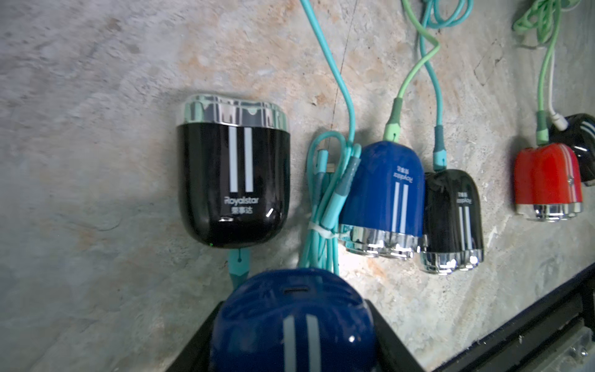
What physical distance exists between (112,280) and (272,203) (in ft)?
0.290

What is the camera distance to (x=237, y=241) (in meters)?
0.099

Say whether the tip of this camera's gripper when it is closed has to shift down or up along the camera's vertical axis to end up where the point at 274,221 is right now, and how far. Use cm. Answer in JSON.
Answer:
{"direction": "up", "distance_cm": 3.6}

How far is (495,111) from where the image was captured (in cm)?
20.7

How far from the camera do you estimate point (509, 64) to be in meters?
0.215

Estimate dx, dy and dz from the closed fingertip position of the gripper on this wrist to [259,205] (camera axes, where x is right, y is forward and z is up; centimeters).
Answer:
(-1.6, 0.4, 4.3)

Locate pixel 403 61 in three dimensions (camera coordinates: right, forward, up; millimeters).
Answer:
(89, 169, 97)

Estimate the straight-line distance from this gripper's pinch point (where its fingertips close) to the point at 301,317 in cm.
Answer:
3.8

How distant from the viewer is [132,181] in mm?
108

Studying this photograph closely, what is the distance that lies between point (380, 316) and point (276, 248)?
0.068 m

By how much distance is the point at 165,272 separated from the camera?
11.2 cm

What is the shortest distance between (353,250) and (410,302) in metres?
0.081

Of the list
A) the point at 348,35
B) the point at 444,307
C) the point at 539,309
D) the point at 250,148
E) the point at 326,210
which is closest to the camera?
the point at 250,148

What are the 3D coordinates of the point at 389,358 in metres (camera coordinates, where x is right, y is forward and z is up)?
(0.029, 0.064, -0.049)

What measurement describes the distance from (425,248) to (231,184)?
0.449ft

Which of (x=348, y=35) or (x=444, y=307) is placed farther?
(x=444, y=307)

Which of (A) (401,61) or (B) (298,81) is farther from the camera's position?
(A) (401,61)

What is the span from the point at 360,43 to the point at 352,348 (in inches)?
6.97

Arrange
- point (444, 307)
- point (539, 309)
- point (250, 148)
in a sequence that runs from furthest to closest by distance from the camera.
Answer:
point (539, 309)
point (444, 307)
point (250, 148)

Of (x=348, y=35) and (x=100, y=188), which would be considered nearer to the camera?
(x=100, y=188)

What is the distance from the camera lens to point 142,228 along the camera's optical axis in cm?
10.9

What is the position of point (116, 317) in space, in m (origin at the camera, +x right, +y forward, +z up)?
(-0.090, 0.105, -0.061)

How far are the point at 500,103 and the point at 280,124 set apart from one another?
0.799ft

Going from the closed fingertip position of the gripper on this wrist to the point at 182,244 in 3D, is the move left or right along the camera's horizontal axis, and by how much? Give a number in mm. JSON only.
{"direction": "left", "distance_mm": 61}

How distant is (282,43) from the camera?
13.6 cm

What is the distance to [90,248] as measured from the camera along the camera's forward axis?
10.2 cm

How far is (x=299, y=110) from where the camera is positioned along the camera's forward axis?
0.139 meters
